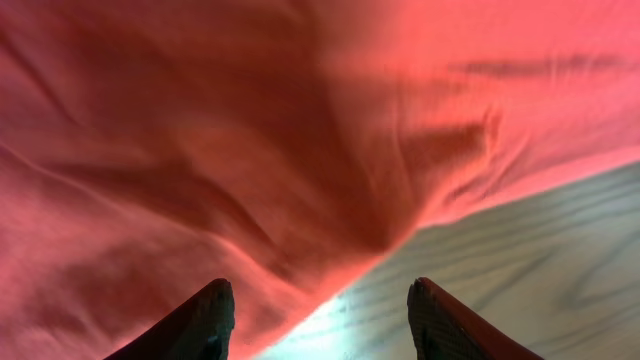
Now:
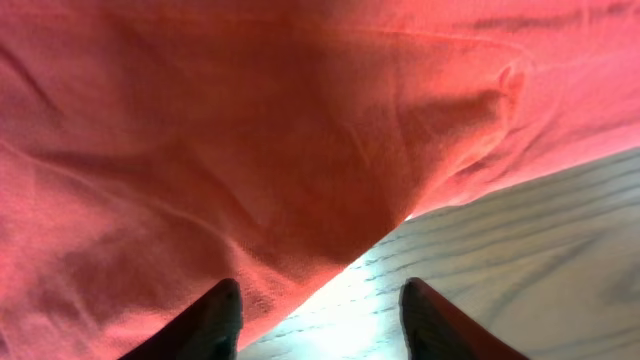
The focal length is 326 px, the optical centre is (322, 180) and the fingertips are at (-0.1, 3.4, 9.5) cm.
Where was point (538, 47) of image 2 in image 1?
[516, 89]
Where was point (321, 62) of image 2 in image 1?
[333, 92]
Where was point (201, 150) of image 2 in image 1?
[212, 166]
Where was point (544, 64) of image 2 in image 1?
[520, 103]
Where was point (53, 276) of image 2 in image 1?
[55, 290]
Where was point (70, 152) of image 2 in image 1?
[82, 163]
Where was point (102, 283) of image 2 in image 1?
[111, 297]
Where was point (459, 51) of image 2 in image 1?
[453, 90]
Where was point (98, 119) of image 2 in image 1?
[112, 131]
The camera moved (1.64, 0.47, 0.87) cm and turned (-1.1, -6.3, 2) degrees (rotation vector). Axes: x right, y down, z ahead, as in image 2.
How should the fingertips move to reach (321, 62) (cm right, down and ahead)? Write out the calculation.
In image 1: (333, 92)
Lens distortion: small
With the camera's turn undone = (333, 92) rotated by (1.1, 6.3, -2) degrees = (366, 83)
Disparity in x = 366 - 321 = 45 px
Pixels from centre = 366 - 322 = 44 px
Depth = (focal length * move right - pixels from centre * move ahead) / disparity = (326 * 1.64 - 44 * 0.87) / 45 = (534.64 - 38.28) / 45 = 496.36 / 45 = 11.0 cm
Right of the camera = (x - centre x) * depth / focal length = (321 - 322) * 11.0 / 326 = 0.0 cm
Down from the camera = (y - centre y) * depth / focal length = (62 - 180) * 11.0 / 326 = -4.0 cm
From the fingertips = (right, down, depth) - fingertips = (0.0, -4.0, 11.0) - (-0.1, 3.4, 9.5) = (0.1, -7.4, 1.5) cm
Would closing now pinch that exact spot? no
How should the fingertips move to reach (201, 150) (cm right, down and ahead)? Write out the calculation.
In image 1: (212, 166)
Lens distortion: small
With the camera's turn undone = (212, 166) rotated by (1.1, 6.3, -2) degrees = (250, 163)
Disparity in x = 250 - 201 = 49 px
Pixels from centre = 250 - 322 = -72 px
Depth = (focal length * move right - pixels from centre * move ahead) / disparity = (326 * 1.64 - (-72) * 0.87) / 49 = (534.64 - (-62.64)) / 49 = 597.28 / 49 = 12.2 cm
Right of the camera = (x - centre x) * depth / focal length = (201 - 322) * 12.2 / 326 = -4.5 cm
Down from the camera = (y - centre y) * depth / focal length = (150 - 180) * 12.2 / 326 = -1.1 cm
From the fingertips = (right, down, depth) - fingertips = (-4.5, -1.1, 12.2) - (-0.1, 3.4, 9.5) = (-4.4, -4.5, 2.7) cm
Would closing now pinch that exact spot? no
